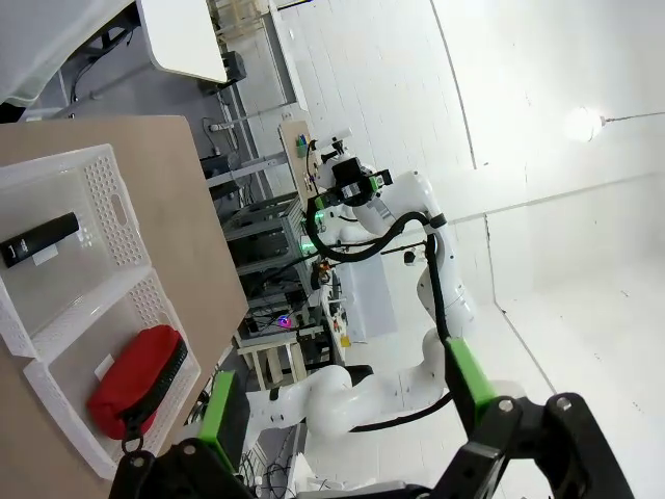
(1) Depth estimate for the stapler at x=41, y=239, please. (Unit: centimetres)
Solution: Around 37.5 cm.
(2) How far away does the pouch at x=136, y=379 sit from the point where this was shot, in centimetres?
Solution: Around 46.6 cm.
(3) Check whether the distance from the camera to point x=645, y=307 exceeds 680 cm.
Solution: No.
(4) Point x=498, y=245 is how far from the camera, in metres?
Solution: Around 4.441 m.
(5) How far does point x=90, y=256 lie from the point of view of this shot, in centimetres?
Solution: Around 51.3 cm.
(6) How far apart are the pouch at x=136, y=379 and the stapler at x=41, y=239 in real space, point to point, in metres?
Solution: Around 0.234 m.
